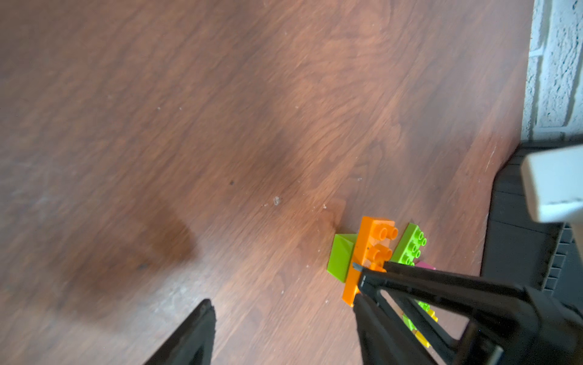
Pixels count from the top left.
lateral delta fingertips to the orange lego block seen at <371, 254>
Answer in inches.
2.4 inches to the right

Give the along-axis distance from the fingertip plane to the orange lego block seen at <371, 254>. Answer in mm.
roughly 51 millimeters

